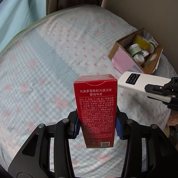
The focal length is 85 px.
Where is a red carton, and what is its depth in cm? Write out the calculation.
Position in the image: (95, 109)
Endpoints: (77, 112), (116, 110)
Span in pixels = sqrt((116 - 77)^2 + (112 - 110)^2) = 39 px
True span: about 4.1 cm
Distance = focal length * true span / span in pixels = 85 * 4.1 / 39 = 8.9 cm
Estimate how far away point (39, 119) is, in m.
0.21
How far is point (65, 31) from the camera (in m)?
0.34
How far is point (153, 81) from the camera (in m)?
0.16
